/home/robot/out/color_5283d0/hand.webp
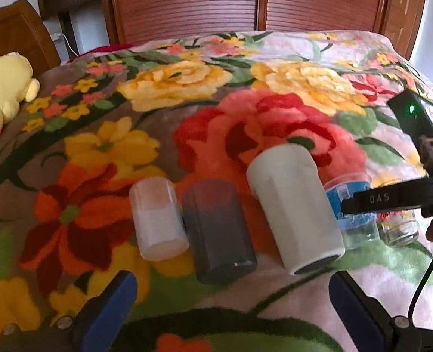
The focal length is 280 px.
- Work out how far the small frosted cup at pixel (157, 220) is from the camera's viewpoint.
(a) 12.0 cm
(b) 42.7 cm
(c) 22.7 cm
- (c) 22.7 cm
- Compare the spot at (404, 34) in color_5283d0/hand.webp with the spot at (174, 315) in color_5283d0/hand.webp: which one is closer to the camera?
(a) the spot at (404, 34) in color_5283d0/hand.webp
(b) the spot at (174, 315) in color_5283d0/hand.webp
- (b) the spot at (174, 315) in color_5283d0/hand.webp
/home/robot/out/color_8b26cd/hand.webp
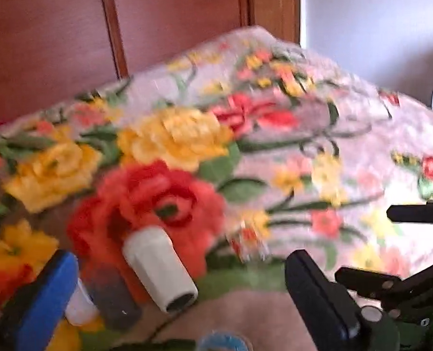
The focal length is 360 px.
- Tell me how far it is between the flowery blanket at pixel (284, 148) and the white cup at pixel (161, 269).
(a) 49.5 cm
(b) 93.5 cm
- (a) 49.5 cm
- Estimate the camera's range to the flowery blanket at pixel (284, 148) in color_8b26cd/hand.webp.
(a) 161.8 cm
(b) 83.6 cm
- (b) 83.6 cm
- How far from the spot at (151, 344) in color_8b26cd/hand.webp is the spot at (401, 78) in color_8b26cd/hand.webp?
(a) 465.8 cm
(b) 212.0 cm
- (b) 212.0 cm
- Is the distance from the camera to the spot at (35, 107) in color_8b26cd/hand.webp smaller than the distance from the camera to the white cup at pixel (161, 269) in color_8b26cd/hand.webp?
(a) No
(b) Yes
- (a) No
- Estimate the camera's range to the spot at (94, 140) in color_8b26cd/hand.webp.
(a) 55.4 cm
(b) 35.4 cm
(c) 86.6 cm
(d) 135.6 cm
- (c) 86.6 cm
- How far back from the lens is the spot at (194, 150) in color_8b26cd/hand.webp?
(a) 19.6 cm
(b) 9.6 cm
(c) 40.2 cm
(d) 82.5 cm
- (d) 82.5 cm
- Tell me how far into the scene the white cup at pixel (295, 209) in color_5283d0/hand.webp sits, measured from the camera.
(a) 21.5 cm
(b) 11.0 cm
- (a) 21.5 cm
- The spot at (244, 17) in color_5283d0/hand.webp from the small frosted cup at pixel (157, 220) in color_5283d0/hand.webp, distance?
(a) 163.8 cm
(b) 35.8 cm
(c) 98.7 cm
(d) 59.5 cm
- (c) 98.7 cm
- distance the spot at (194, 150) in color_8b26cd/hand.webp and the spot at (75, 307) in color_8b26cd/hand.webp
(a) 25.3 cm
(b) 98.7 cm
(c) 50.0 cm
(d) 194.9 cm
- (c) 50.0 cm
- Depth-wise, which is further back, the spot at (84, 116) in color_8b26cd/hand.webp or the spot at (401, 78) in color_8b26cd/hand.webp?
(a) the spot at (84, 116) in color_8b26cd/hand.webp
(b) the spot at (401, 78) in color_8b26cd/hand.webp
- (b) the spot at (401, 78) in color_8b26cd/hand.webp
